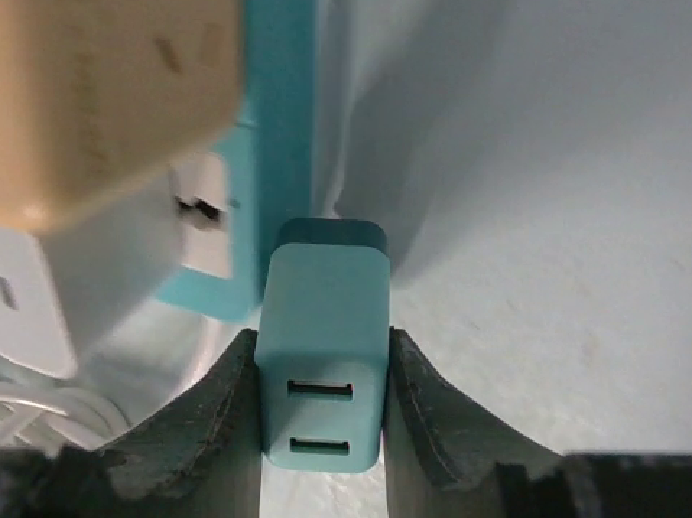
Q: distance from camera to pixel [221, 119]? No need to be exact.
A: It's 120 mm away.
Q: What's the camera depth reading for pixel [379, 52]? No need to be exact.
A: 146 mm or so.
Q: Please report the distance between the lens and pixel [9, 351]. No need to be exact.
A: 133 mm, roughly.
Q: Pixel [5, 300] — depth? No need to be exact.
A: Roughly 123 mm.
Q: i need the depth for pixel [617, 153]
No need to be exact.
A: 135 mm.
